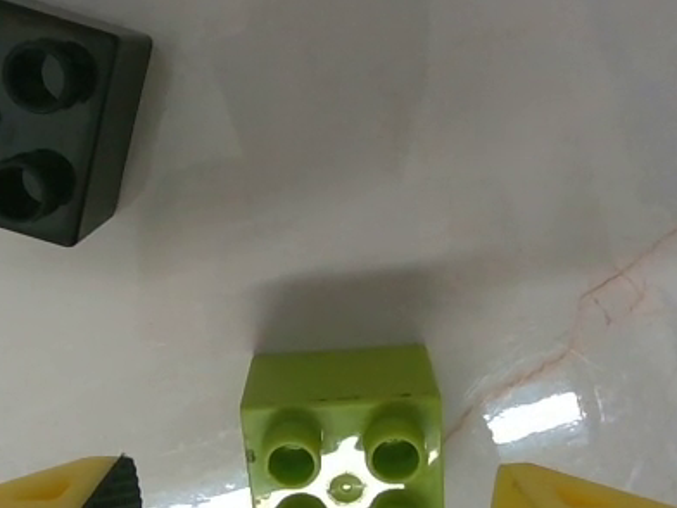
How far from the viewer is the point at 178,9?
0.348 feet

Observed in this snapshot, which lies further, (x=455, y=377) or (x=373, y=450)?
(x=455, y=377)

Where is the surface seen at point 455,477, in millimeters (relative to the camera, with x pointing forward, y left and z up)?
(131, -22, -43)

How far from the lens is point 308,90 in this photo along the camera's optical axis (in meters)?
0.110

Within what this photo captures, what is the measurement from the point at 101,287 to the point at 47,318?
1.2 cm

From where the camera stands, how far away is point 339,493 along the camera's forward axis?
0.109 m

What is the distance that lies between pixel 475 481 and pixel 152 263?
7.3cm

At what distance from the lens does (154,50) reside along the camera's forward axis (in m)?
0.108

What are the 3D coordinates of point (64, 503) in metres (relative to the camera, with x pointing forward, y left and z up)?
(0.075, 0.031, -0.028)

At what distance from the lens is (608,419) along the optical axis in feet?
0.418

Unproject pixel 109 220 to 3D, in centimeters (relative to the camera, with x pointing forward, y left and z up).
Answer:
(11.3, 3.9, 0.6)

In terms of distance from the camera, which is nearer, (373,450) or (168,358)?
(373,450)

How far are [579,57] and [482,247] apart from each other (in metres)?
0.034

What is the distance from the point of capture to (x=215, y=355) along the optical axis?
12.3 cm

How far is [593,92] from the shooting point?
0.361 ft

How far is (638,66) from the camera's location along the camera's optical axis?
0.109 meters

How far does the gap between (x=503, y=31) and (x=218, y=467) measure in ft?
0.307

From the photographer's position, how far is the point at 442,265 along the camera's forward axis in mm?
119

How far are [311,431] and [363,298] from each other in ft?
0.086

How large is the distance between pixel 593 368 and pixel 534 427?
1.5cm
